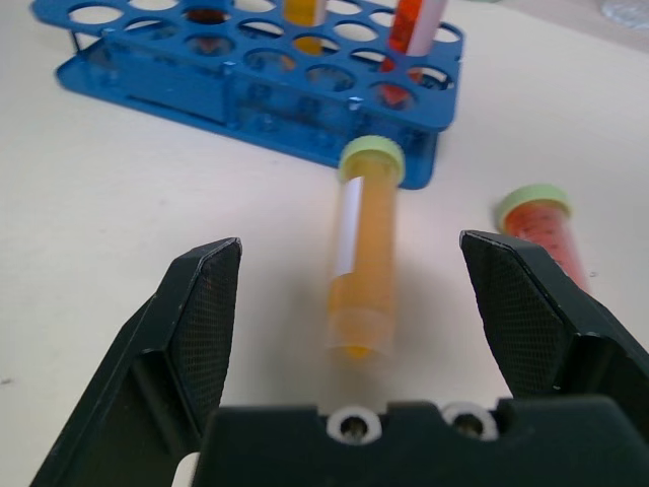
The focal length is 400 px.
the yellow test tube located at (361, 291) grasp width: 2.3 centimetres
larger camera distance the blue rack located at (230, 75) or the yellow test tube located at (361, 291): the blue rack
